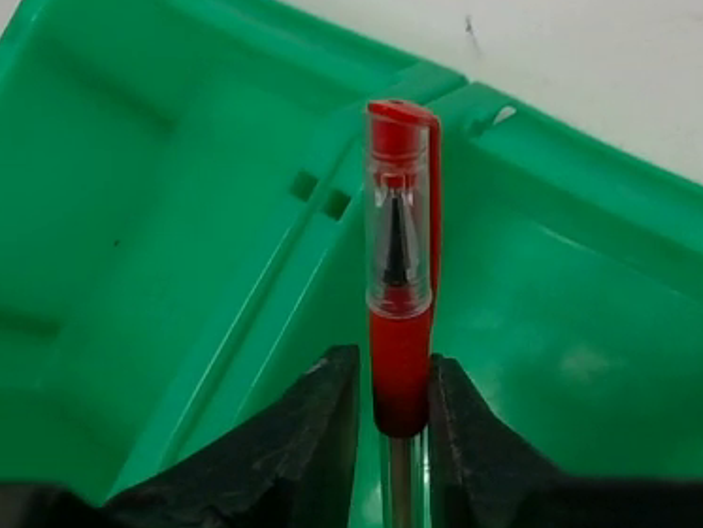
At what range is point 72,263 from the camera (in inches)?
10.84

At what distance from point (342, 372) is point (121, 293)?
0.179 meters

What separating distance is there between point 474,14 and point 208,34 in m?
0.091

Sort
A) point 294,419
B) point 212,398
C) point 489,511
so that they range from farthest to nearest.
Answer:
point 212,398 > point 294,419 > point 489,511

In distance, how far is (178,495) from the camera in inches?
3.06

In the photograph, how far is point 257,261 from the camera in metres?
0.182

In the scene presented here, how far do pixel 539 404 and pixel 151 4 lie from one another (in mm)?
180

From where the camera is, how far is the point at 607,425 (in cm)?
21.7

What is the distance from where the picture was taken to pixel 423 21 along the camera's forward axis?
267 millimetres

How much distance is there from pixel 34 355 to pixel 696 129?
243 mm

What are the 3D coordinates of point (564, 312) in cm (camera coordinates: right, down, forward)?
(6.7, 1.5, 22.8)

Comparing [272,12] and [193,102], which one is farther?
[193,102]

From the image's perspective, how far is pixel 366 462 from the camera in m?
0.239

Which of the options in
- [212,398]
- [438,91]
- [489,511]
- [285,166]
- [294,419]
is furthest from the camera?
[285,166]

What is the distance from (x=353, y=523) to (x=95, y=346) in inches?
4.79

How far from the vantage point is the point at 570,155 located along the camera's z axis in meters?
0.198

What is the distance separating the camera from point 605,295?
0.735 feet

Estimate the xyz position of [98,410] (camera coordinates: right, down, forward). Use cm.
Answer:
(-9.4, 5.5, 28.3)

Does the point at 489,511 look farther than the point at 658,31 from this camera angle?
No

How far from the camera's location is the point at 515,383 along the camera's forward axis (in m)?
0.230

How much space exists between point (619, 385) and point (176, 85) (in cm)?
18.4

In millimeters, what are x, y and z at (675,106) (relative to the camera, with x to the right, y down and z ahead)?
(103, -50, 227)

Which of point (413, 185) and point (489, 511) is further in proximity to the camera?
point (413, 185)
